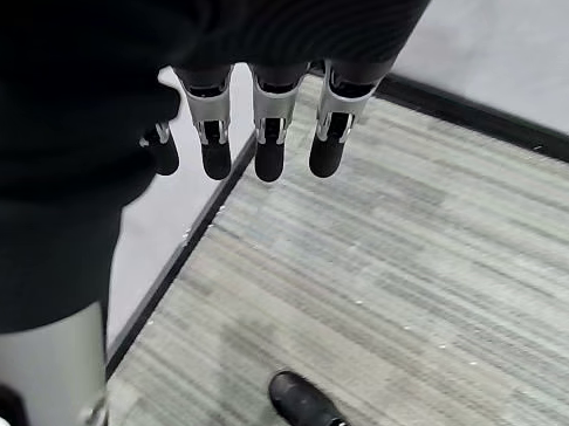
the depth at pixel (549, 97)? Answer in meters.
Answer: 0.634 m
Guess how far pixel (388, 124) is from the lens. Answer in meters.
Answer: 0.780 m
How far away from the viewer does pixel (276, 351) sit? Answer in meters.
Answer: 0.599 m
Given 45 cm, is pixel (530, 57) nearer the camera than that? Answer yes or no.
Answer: no
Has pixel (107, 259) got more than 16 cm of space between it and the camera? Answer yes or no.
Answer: no
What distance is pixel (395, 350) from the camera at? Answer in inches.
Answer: 23.4 in
